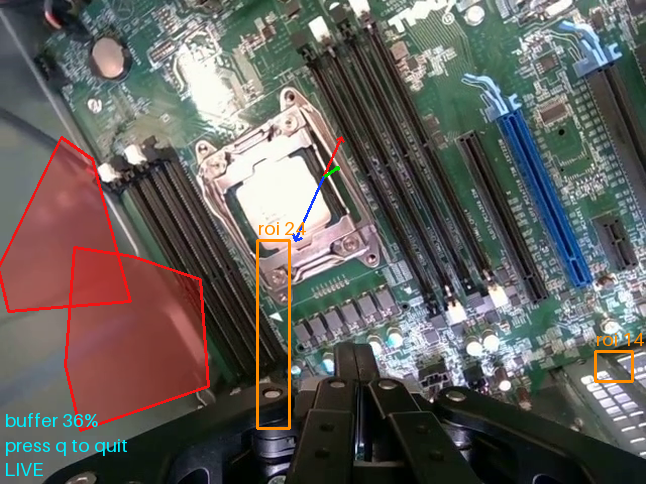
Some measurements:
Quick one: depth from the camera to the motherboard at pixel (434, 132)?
19.4 centimeters
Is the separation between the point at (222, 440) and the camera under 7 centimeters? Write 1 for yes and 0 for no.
0
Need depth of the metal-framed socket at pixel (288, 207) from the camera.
21.0 centimeters
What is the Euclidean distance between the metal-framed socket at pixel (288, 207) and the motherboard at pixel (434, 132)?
8.2 centimeters
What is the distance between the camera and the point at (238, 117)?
21.1 centimeters
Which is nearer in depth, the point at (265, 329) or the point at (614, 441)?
the point at (614, 441)
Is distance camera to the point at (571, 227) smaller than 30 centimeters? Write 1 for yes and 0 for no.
1
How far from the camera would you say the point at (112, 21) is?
21.3 centimeters
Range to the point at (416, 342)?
22.1 centimeters
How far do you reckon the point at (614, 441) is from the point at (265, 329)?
17.0 centimeters
